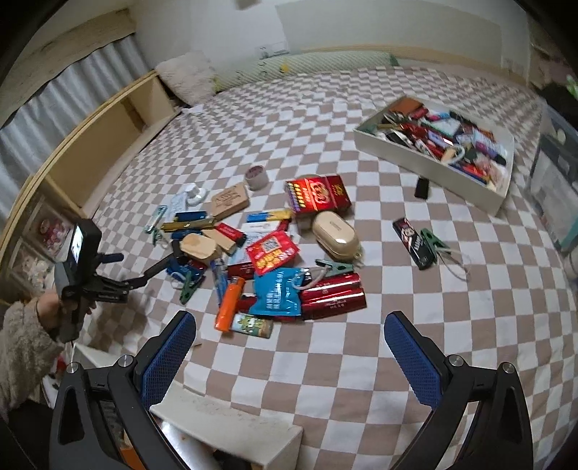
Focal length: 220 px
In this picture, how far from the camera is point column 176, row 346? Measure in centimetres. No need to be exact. 9 centimetres.
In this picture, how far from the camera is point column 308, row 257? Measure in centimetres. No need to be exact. 31 centimetres.
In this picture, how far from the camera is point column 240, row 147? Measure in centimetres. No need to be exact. 54 centimetres.
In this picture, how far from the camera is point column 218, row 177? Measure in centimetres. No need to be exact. 49 centimetres.
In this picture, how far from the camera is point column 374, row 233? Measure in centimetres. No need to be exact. 30 centimetres.
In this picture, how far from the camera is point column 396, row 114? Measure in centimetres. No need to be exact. 41 centimetres.
